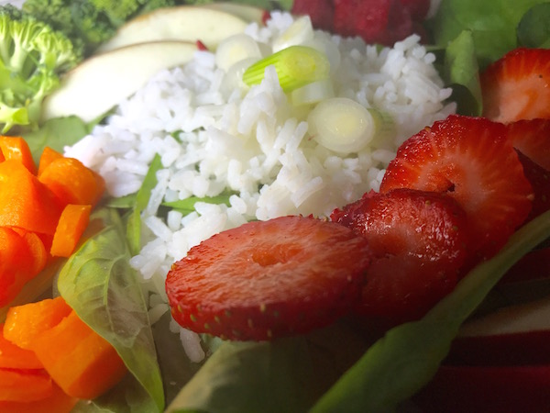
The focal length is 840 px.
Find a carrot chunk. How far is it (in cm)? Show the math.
Pixel: (79, 358)
Endpoints: (42, 332), (114, 385)
Span in the image = sqrt((114 - 42)^2 + (385 - 332)^2) = 89 px
Physical span: about 1.5 cm
Distance = focal length * physical span / span in the image = 840 * 1.5 / 89 = 14.2 cm
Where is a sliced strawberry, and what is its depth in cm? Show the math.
Pixel: (269, 279)
Endpoints: (170, 297), (371, 257)
Span in the image = sqrt((371 - 170)^2 + (297 - 257)^2) = 205 px
Physical span: about 3.2 cm
Distance = focal length * physical span / span in the image = 840 * 3.2 / 205 = 13.1 cm
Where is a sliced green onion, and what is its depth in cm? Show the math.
Pixel: (291, 67)
Endpoints: (243, 74), (329, 63)
Span in the image = sqrt((329 - 243)^2 + (74 - 63)^2) = 87 px
Physical span: about 1.7 cm
Distance = focal length * physical span / span in the image = 840 * 1.7 / 87 = 16.4 cm
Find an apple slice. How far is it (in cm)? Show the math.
Pixel: (112, 78)
Endpoints: (42, 111), (192, 43)
Span in the image = sqrt((192 - 42)^2 + (111 - 43)^2) = 165 px
Physical span: about 3.8 cm
Distance = focal length * physical span / span in the image = 840 * 3.8 / 165 = 19.3 cm
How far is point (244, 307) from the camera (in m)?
0.126
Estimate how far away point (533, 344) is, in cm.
13.5
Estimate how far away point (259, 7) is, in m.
0.211
